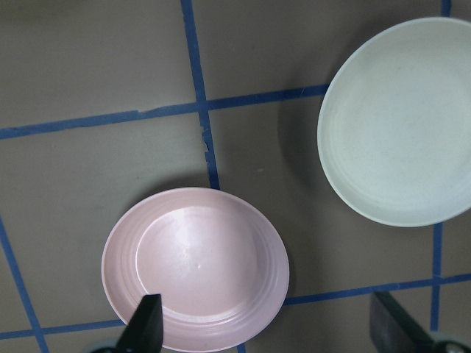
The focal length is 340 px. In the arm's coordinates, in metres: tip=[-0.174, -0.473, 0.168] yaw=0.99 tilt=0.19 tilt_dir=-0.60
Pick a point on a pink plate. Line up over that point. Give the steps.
Pink plate: pixel (193, 245)
Where the gripper would land: (250, 177)
Error right in the picture ≈ -0.061 m
Error up in the picture ≈ -0.076 m
Picture right, in the arm's axes = (cos(yaw), sin(yaw)) = (cos(0.99), sin(0.99)) = (0.549, 0.836)
Picture up, in the arm's axes = (-sin(yaw), cos(yaw)) = (-0.836, 0.549)
Move = error right × picture right + error up × picture up = -0.061 × (0.549, 0.836) + (-0.076) × (-0.836, 0.549) = (0.030, -0.093) m
New position = tip + move = (-0.174, -0.473) + (0.030, -0.093) = (-0.144, -0.566) m
Distance to move = √(0.030² + (-0.093)²) = 0.098 m
Lined up already (within 0.02 m)? 0.098 ≥ 0.02, so no
